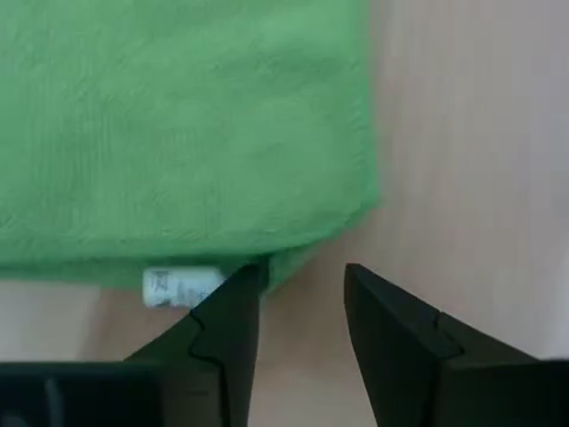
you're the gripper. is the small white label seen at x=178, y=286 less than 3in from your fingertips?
yes

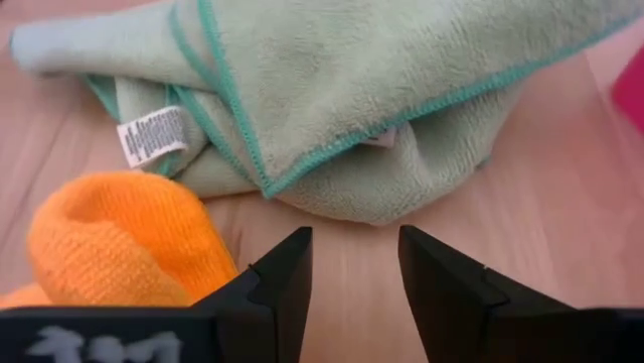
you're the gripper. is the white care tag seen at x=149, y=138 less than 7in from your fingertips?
yes

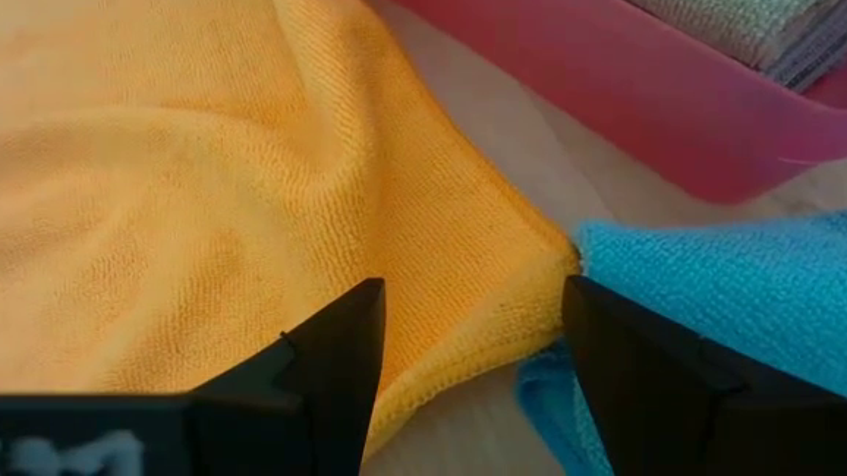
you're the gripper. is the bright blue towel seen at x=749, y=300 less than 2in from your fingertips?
no

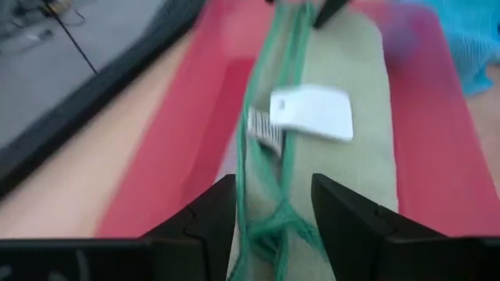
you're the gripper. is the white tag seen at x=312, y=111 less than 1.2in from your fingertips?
no

